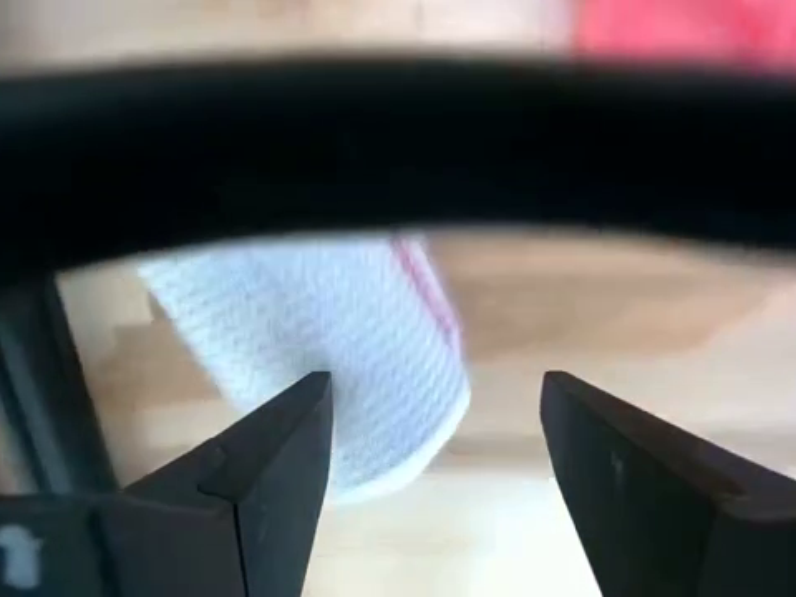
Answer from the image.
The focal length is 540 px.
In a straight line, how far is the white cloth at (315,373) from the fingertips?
roughly 1.0 in
